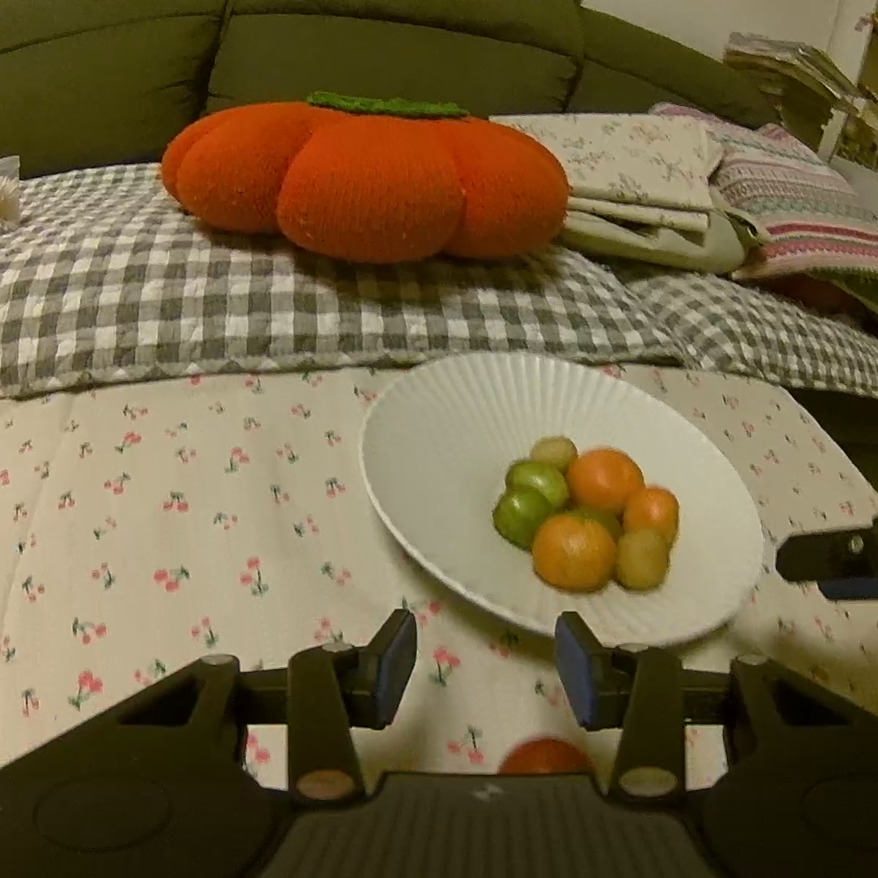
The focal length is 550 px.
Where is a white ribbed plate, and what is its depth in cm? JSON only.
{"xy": [442, 436], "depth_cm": 29.2}
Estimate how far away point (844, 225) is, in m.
0.567
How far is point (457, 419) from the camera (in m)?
0.306
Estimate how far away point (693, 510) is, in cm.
29.3
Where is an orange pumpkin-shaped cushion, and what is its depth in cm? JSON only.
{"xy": [356, 187], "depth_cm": 30.4}
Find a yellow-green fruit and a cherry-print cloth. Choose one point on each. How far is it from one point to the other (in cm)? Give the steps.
Yellow-green fruit: pixel (642, 552), depth ~ 23.3 cm
Cherry-print cloth: pixel (90, 543), depth ~ 21.4 cm
Difference across the image ~ 25.9 cm
Depth difference = 23.3 - 21.4 = 1.9 cm
Distance = sqrt(difference across the image**2 + depth difference**2) = sqrt(25.9**2 + 1.9**2) = 26.0 cm
